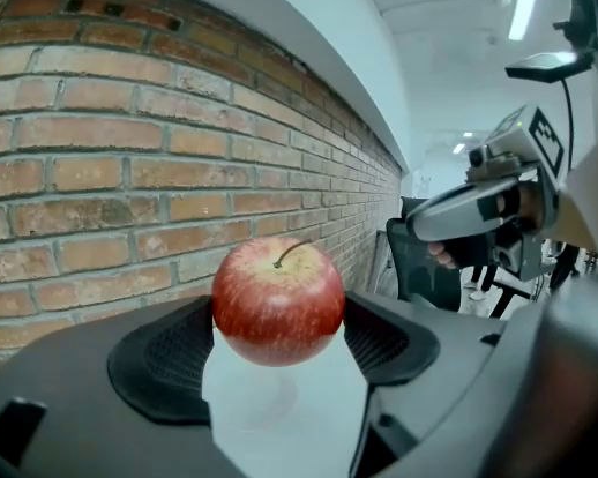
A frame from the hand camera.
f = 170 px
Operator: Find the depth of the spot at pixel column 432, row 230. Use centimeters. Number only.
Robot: 12.4
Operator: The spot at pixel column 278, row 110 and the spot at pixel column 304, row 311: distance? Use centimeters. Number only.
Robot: 45.6
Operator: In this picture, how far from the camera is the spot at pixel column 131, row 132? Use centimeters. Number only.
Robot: 15.3
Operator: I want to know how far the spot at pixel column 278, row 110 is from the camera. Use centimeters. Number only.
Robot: 36.1
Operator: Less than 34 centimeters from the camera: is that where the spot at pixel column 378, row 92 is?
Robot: Nope
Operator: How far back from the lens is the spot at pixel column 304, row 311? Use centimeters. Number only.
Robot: 7.2
